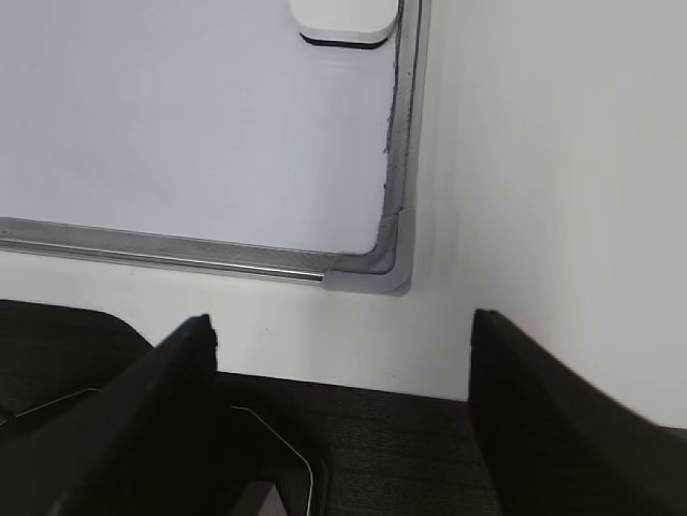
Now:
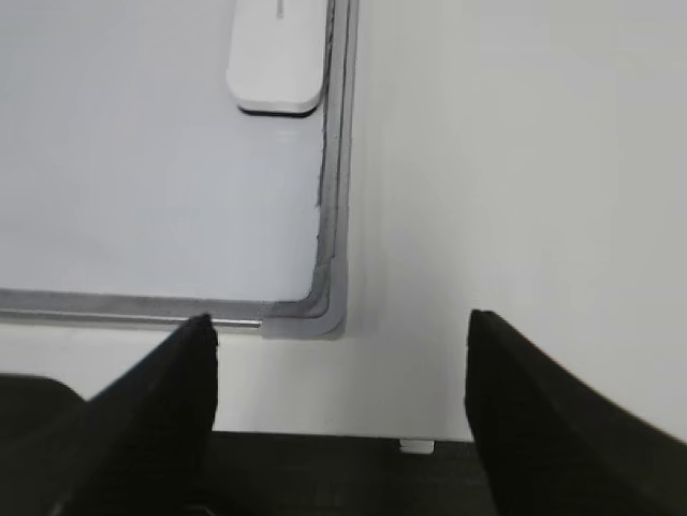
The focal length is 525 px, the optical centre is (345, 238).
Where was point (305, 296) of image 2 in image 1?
[370, 249]
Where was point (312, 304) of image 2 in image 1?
[378, 259]
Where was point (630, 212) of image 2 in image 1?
out of view
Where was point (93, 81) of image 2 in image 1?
out of view
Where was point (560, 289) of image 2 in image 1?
[649, 254]
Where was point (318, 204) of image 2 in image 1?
[386, 150]
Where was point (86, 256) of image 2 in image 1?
[146, 195]
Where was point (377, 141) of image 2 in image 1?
[453, 78]
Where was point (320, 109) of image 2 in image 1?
[392, 39]
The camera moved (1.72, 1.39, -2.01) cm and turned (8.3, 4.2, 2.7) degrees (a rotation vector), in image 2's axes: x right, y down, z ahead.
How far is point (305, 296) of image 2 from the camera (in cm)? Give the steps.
In image 1: (370, 249)
Lens distortion: small
Without the rotation = (370, 249) rotated by (-8.3, -4.2, -2.7) degrees = (334, 326)
Shift in y = 326 - 296 = 30 px
Pixels from centre = 326 - 238 = 88 px
Depth = (focal length * move down - pixels from centre * move ahead) / shift = (525 * 1.39 - 88 * (-2.01)) / 30 = (729.75 - (-176.88)) / 30 = 906.63 / 30 = 30.2 cm
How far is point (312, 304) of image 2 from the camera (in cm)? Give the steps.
In image 1: (378, 259)
Lens distortion: small
Without the rotation = (378, 259) rotated by (-8.3, -4.2, -2.7) degrees = (342, 335)
Shift in y = 335 - 304 = 31 px
Pixels from centre = 335 - 238 = 97 px
Depth = (focal length * move down - pixels from centre * move ahead) / shift = (525 * 1.39 - 97 * (-2.01)) / 31 = (729.75 - (-194.97)) / 31 = 924.72 / 31 = 29.8 cm
